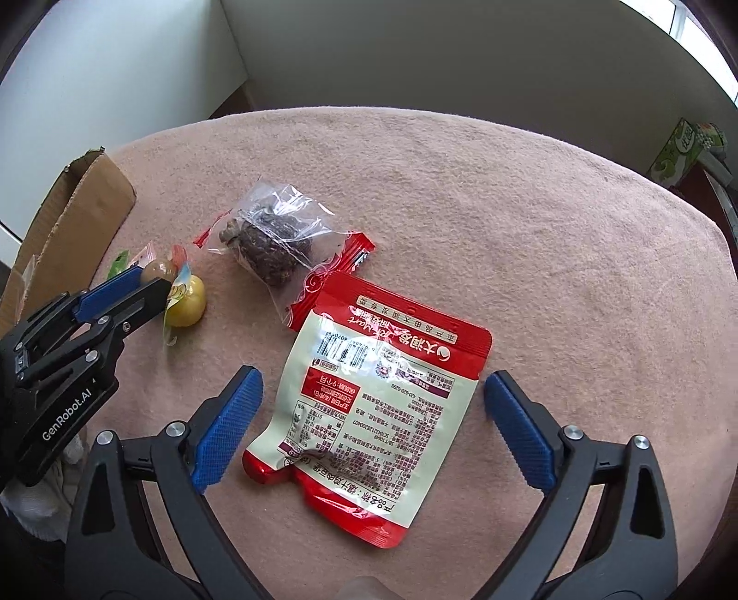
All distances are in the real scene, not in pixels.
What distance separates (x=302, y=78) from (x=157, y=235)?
55.8 centimetres

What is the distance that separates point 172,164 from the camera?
7.95 inches

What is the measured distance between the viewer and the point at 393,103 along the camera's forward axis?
21.11 inches

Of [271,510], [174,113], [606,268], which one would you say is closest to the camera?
[271,510]

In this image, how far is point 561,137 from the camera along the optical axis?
1.565 feet

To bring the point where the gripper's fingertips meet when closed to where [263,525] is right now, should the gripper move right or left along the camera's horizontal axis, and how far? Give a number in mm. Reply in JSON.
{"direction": "left", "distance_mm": 58}

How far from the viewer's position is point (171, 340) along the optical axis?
14.7 centimetres

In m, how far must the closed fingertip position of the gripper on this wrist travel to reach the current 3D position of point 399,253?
0.063

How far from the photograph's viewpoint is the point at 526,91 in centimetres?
41.2

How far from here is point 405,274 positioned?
0.145m

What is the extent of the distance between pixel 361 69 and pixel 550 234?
56.2cm

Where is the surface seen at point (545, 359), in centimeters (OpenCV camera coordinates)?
(8.8, 3.4, 12.0)

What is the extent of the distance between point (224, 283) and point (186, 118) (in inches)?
19.02

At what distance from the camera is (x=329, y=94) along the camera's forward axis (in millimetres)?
541

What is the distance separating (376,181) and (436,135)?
63 millimetres

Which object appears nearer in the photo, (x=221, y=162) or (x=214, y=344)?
(x=214, y=344)

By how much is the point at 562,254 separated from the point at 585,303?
0.032 meters

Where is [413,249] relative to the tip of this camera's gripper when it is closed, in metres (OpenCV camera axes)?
(0.022, -0.060, 0.021)

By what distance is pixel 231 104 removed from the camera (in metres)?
0.531

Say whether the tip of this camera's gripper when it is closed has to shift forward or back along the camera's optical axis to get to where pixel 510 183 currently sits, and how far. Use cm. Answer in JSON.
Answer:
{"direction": "forward", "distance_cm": 2.9}

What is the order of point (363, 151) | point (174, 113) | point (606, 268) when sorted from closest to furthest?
point (606, 268)
point (363, 151)
point (174, 113)

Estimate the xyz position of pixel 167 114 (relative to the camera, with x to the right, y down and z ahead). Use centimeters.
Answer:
(-36.5, -32.1, 33.4)

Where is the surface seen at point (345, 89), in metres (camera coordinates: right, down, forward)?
(-0.056, -0.461, 0.524)

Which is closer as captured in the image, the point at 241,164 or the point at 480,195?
the point at 480,195

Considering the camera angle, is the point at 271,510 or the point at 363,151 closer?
the point at 271,510

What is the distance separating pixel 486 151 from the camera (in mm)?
168

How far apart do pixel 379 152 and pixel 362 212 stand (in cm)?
5.3
